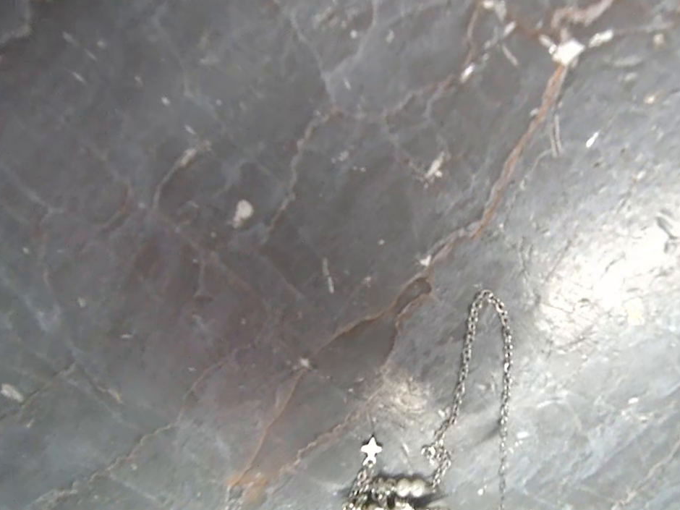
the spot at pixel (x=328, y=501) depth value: 12.9cm
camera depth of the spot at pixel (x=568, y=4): 8.8cm
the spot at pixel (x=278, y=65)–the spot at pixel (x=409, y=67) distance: 2.4cm
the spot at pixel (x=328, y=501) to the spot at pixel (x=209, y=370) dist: 4.5cm
